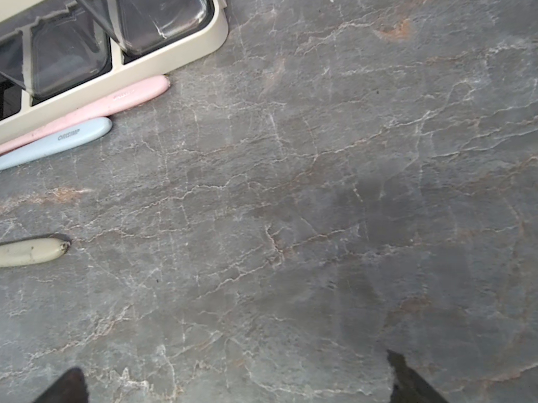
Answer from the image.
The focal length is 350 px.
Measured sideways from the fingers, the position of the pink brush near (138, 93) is 0.071 m to the left.
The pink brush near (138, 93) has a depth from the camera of 0.245 m.
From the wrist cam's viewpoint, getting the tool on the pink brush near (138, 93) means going up.
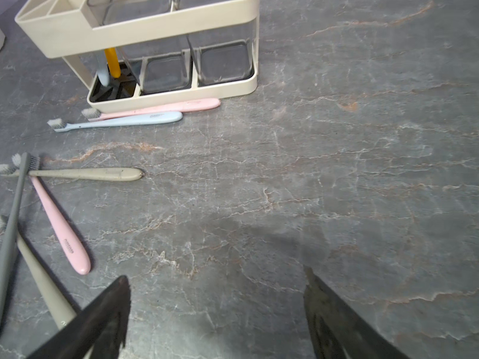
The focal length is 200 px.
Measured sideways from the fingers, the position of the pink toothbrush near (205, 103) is 0.015 m to the left.
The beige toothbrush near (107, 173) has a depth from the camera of 0.229 m.
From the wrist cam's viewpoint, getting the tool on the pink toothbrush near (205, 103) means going up.
